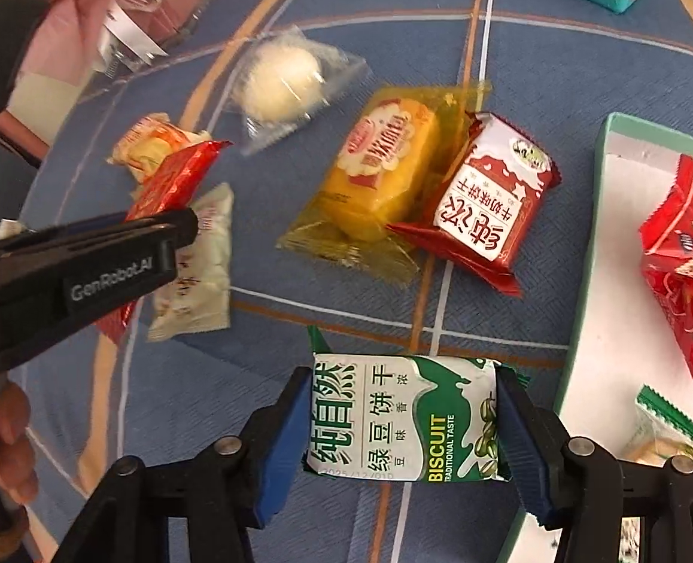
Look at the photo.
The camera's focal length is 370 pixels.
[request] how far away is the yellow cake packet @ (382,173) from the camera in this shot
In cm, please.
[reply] roughly 14.8 cm
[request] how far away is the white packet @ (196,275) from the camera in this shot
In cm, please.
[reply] roughly 19.8 cm
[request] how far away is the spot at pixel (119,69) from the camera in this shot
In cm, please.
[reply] roughly 38.9 cm
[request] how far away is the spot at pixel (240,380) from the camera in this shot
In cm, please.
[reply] roughly 18.9 cm
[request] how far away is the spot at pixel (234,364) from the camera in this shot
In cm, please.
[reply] roughly 19.3 cm
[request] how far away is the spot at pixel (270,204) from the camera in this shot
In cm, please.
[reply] roughly 21.5 cm
